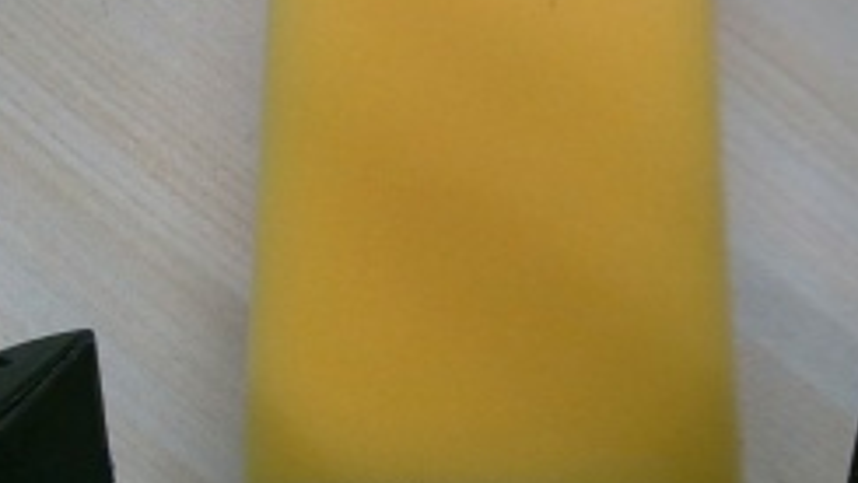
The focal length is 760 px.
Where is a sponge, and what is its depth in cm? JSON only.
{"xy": [492, 183], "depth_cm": 10.6}
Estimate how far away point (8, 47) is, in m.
0.143
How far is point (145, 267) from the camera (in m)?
0.137
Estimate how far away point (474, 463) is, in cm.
10.0
